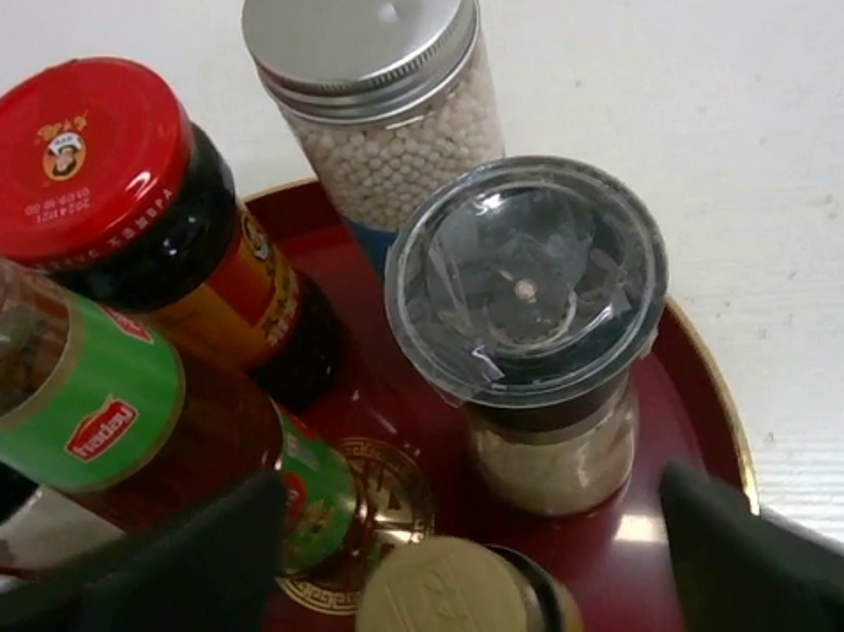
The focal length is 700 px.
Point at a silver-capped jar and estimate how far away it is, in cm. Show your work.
Pixel: (362, 32)
Endpoints: (295, 136), (481, 27)
Apparent size = √((481 - 295)² + (136 - 27)²) = 216 px
True size ≈ 5.5 cm
Depth = focal length · true size / apparent size = 700 · 5.5 / 216 = 17.8 cm
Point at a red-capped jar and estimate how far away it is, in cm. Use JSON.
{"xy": [71, 159], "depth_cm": 18.1}
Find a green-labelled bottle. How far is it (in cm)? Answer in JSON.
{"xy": [85, 410], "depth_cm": 13.8}
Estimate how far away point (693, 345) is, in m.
0.26
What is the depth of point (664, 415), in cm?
27.3
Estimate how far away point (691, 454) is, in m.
0.27
